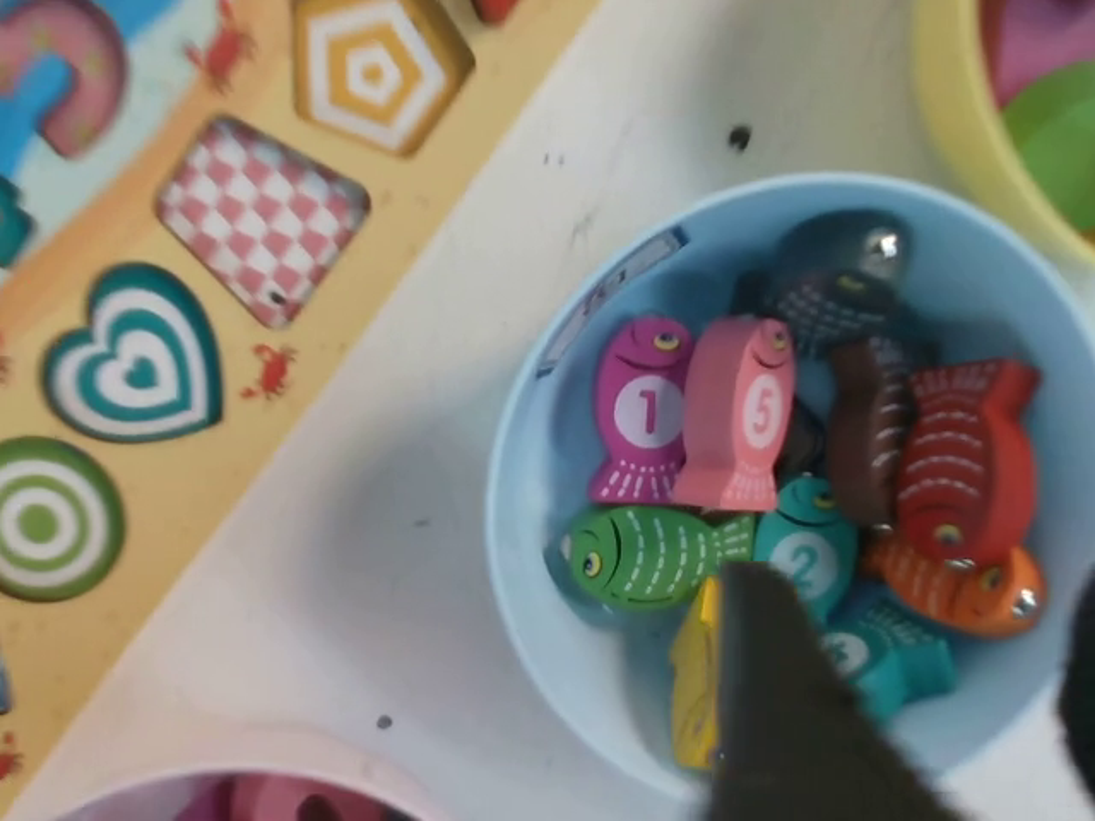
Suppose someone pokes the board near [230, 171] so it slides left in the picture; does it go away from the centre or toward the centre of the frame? away from the centre
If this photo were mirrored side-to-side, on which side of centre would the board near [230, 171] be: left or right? right
